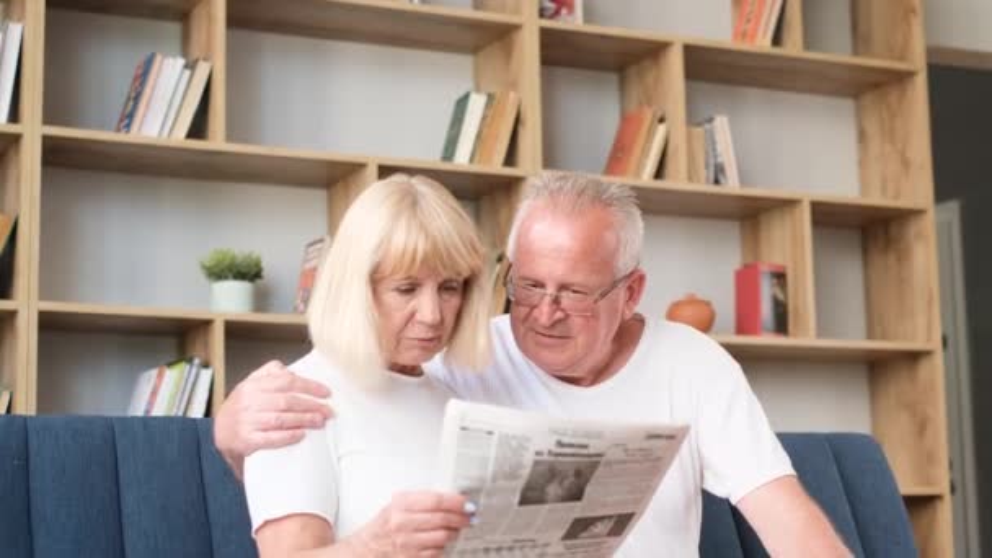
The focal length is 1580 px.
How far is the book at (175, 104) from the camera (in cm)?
360.5
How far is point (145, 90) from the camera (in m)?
3.60
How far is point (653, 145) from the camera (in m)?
4.15
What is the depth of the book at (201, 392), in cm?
354.3
